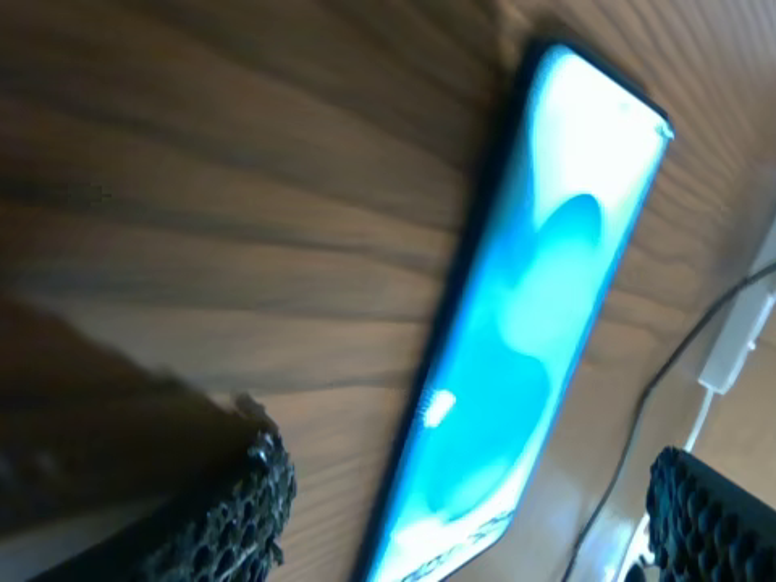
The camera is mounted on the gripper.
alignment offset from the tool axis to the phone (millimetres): right: 27 / up: 48
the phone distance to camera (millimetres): 123
